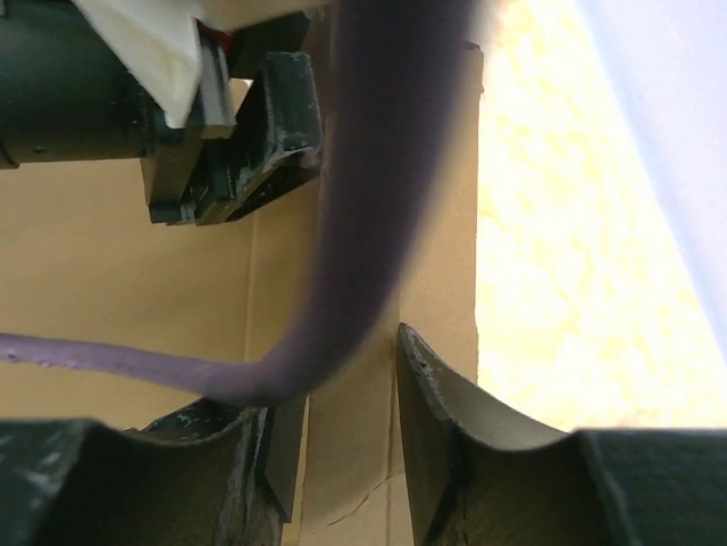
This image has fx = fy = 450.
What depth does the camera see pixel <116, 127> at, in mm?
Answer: approx. 114 millimeters
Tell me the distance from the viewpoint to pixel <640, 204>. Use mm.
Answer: approx. 511 millimeters
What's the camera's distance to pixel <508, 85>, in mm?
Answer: approx. 429 millimeters
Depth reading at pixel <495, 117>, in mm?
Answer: approx. 418 millimeters
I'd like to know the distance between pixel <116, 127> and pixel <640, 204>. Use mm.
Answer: approx. 555 millimeters
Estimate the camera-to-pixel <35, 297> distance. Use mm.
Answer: approx. 249 millimeters
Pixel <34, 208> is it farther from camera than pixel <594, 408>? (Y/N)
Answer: N
